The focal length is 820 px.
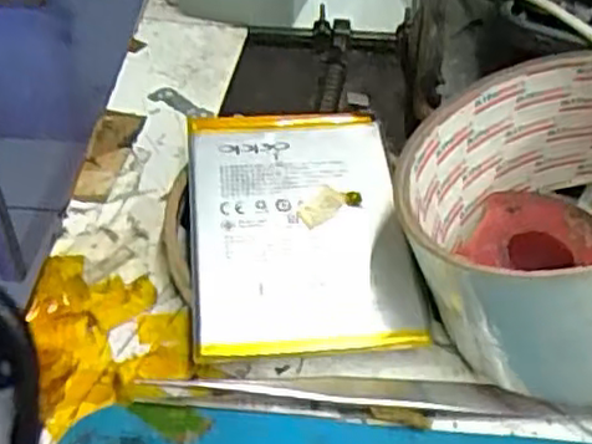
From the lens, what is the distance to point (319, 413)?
21.7 cm

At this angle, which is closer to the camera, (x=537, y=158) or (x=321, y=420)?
(x=321, y=420)

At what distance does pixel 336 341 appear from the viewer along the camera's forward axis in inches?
8.61

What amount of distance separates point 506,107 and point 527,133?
1.3 cm

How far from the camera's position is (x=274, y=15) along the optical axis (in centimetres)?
34.3

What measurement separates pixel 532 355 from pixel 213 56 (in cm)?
19.2

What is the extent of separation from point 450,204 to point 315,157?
0.045m

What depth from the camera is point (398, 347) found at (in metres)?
0.222

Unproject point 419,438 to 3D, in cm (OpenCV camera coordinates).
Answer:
(3.2, 5.6, 21.6)

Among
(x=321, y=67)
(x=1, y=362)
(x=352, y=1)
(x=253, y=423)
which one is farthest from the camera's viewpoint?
(x=352, y=1)

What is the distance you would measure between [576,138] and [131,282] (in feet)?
0.461

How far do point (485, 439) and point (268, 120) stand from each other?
117 millimetres

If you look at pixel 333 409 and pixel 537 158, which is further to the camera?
pixel 537 158

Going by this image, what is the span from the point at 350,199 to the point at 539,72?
6.5 centimetres

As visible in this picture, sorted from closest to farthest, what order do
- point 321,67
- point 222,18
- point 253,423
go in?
point 253,423 < point 321,67 < point 222,18

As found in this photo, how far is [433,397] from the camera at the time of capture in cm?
22.0

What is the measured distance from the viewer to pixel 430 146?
0.230 m

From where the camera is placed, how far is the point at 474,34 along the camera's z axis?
1.069ft

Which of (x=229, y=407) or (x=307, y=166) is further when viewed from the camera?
(x=307, y=166)

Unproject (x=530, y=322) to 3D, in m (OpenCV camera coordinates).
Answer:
(0.053, 0.023, 0.188)

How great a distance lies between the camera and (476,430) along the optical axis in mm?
221

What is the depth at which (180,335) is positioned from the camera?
0.770ft

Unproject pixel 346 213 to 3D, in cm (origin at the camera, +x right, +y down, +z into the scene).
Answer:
(1.5, -0.3, 24.5)
